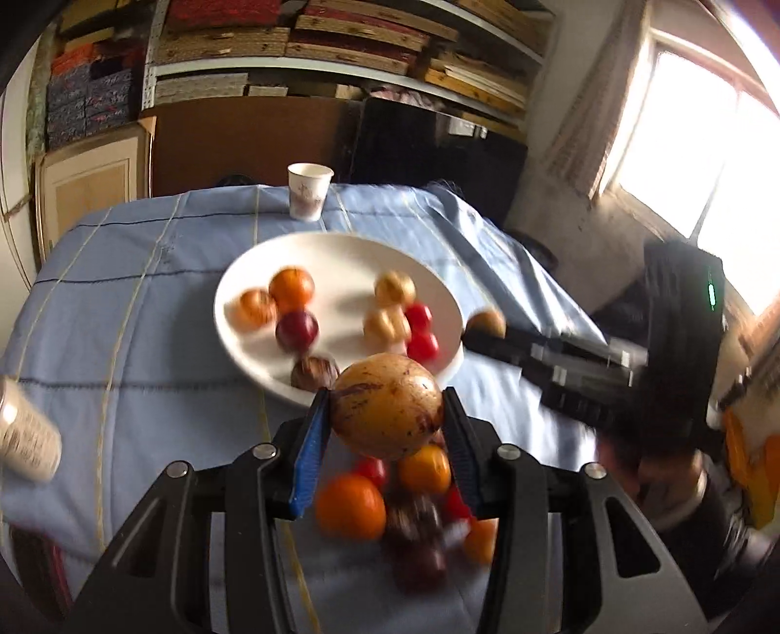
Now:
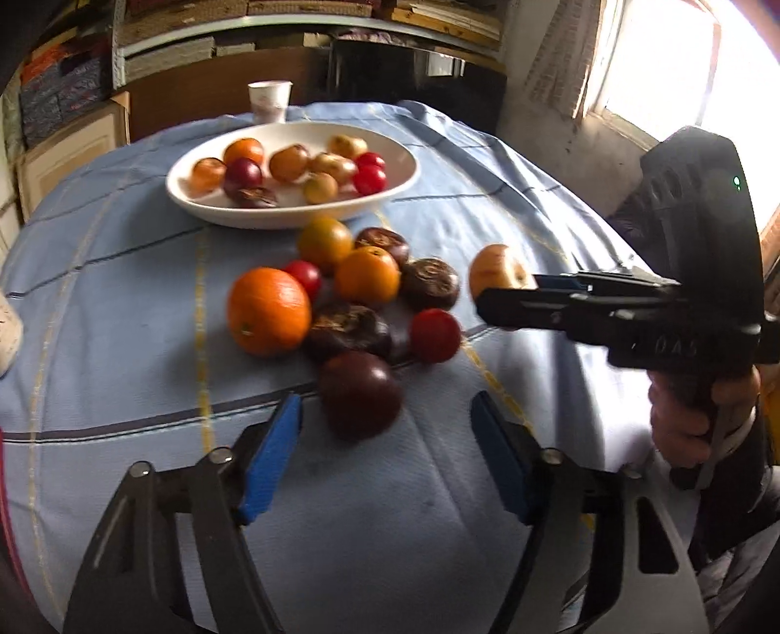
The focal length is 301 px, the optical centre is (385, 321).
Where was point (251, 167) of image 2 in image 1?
[307, 320]
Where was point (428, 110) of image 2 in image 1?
[460, 205]
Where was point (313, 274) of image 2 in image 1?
[382, 472]
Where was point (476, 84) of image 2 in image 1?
[497, 151]
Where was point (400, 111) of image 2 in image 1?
[433, 203]
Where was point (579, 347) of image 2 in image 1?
hidden
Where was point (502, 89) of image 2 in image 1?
[522, 159]
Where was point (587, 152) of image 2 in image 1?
[598, 232]
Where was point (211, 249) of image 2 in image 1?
[271, 410]
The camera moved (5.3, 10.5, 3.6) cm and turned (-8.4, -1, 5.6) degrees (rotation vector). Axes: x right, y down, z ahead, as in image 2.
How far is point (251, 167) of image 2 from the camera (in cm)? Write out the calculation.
Match in image 1: (307, 320)
Lens distortion: too large to triangulate
Depth by eye ≈ 21.8 cm
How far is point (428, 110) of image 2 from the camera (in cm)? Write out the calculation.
Match in image 1: (460, 205)
Lens distortion: too large to triangulate
Depth by eye ≈ 55.2 cm
